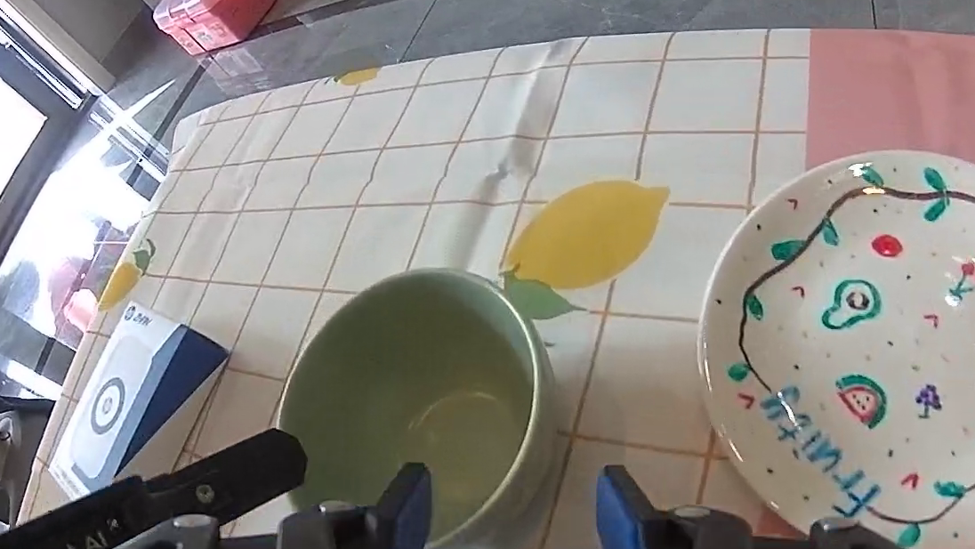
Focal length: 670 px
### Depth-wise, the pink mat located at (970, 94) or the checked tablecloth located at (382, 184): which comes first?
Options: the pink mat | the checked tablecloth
the pink mat

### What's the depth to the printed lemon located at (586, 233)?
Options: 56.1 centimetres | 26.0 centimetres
26.0 centimetres

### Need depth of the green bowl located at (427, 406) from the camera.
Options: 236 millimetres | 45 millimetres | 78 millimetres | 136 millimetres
236 millimetres

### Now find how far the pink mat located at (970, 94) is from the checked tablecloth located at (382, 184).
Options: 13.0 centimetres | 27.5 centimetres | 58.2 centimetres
27.5 centimetres

